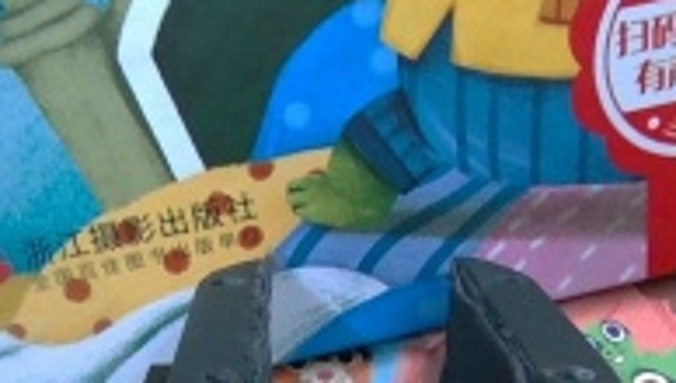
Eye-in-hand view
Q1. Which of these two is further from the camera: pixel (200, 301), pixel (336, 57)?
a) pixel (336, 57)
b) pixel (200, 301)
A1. a)

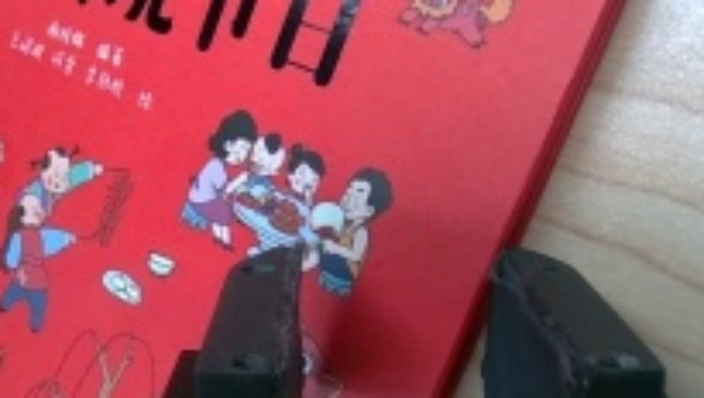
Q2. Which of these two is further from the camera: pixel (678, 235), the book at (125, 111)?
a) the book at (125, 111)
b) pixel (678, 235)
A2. a)

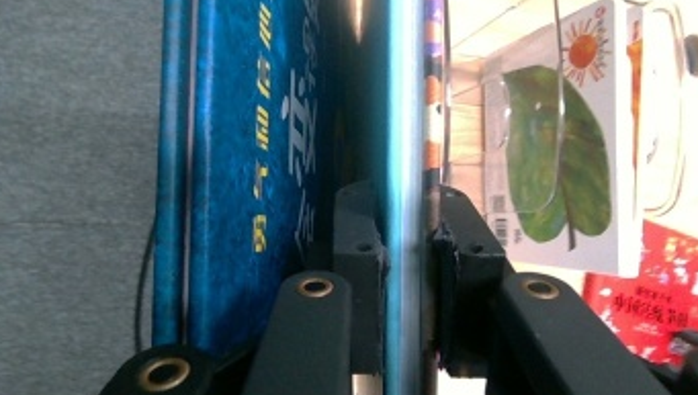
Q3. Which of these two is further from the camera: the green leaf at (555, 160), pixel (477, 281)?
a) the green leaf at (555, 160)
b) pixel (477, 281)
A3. a)

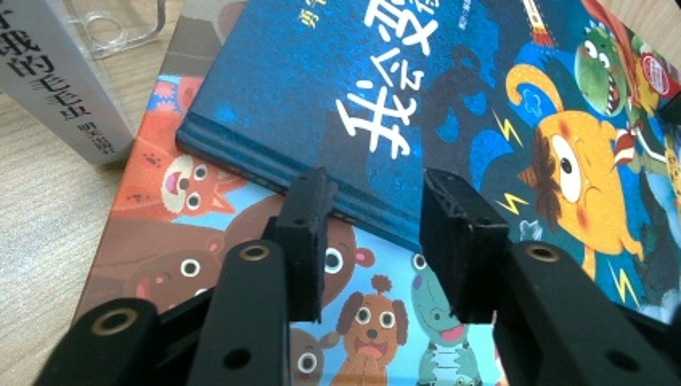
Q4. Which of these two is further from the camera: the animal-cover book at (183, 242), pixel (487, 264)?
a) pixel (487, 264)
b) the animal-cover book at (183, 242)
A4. b)

